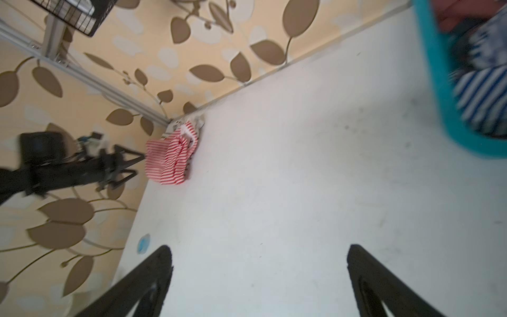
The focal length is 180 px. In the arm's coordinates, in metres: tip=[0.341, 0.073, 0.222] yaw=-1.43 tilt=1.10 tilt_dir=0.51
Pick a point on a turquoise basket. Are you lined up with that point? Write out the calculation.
Turquoise basket: pixel (439, 62)
Where the gripper would land if lowered straight down: (346, 258)
Offset right in the picture ≈ 0.147 m
Offset up in the picture ≈ 0.159 m
Picture right, in the arm's axes = (cos(yaw), sin(yaw)) = (cos(-1.43), sin(-1.43)) = (0.140, -0.990)
Picture up, in the arm's axes = (-sin(yaw), cos(yaw)) = (0.990, 0.140)
Move = offset right × picture right + offset up × picture up = 0.147 × (0.140, -0.990) + 0.159 × (0.990, 0.140) = (0.178, -0.123) m
Target = tip + move = (0.341, 0.073) + (0.178, -0.123) = (0.519, -0.050) m
Length of the move = √(0.178² + (-0.123)²) = 0.216 m
Lined up (within 0.02 m)? 0.216 ≥ 0.02, so no
